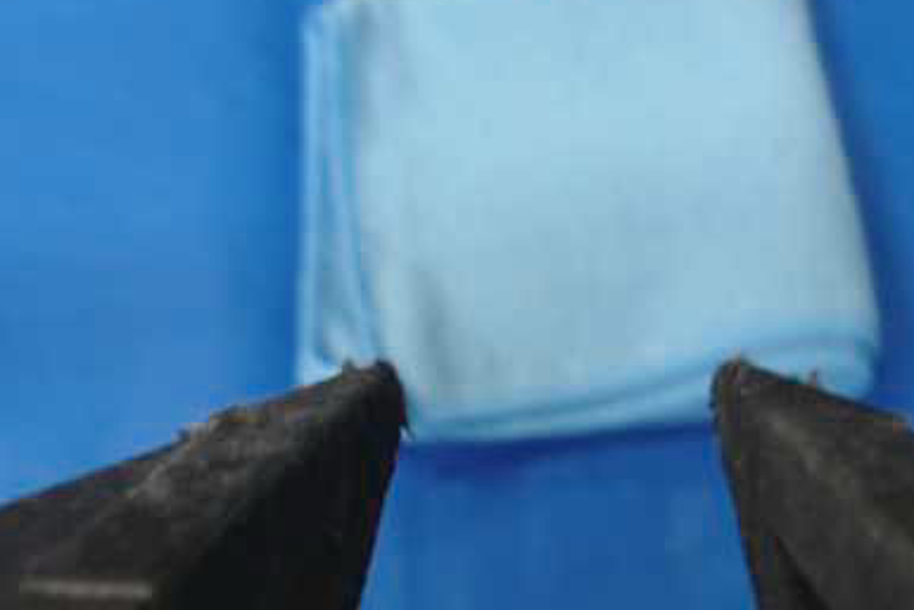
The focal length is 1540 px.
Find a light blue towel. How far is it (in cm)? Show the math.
Location: (589, 188)
Opposite edges: (301, 227), (849, 170)
Apparent span = sqrt((849 - 301)**2 + (227 - 170)**2) = 551 px
Real span ~ 14.9 cm
Distance = focal length * real span / apparent span = 1540 * 14.9 / 551 = 41.6 cm
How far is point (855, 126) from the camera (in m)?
0.435
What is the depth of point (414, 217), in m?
0.414
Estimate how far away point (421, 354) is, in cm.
38.9
